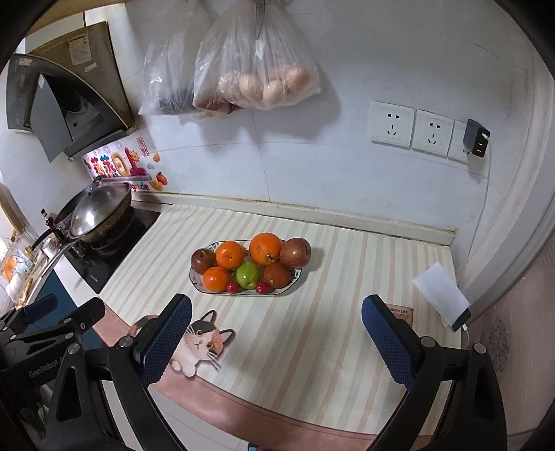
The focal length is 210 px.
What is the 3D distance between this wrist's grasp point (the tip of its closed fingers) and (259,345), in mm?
305

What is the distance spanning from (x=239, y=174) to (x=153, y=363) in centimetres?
55.8

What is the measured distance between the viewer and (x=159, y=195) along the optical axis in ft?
2.540

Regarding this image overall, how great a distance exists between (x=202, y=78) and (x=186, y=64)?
5.1cm

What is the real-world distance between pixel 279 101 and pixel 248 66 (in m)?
0.087

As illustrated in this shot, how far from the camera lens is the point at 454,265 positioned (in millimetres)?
431

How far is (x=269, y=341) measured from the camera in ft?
1.251

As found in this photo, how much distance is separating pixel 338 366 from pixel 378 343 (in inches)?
12.11

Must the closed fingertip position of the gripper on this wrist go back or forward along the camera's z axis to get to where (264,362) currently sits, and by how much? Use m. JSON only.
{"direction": "forward", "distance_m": 0.222}

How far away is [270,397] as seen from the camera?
0.986ft

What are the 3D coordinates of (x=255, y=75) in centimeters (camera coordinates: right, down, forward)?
(-3.5, -27.1, 28.6)

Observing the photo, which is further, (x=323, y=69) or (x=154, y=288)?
(x=154, y=288)

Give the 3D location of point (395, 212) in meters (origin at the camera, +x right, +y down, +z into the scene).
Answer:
(0.302, -0.059, 0.479)

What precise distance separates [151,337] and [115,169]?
1.063 meters

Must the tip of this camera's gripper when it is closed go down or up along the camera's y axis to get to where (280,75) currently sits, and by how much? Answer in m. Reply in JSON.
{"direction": "up", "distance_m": 0.302}

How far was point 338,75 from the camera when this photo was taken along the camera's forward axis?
304 millimetres

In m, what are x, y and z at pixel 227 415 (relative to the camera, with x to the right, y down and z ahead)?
(-0.088, 0.323, 0.277)

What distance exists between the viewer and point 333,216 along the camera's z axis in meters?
0.553

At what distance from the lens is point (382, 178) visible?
43.1 cm

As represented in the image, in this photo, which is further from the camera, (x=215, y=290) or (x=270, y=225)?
(x=270, y=225)

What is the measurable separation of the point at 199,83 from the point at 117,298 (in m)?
0.594

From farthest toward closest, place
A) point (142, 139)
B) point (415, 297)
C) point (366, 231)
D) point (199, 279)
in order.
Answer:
point (142, 139)
point (366, 231)
point (199, 279)
point (415, 297)

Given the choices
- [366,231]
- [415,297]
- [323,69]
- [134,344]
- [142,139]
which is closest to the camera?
[134,344]

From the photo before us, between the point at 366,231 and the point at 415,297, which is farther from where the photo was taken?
the point at 366,231

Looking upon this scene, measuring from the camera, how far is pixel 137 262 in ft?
1.893

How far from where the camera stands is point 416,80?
246mm

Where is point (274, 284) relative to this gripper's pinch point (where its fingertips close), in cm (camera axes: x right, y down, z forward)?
(-0.4, 6.1, 29.4)
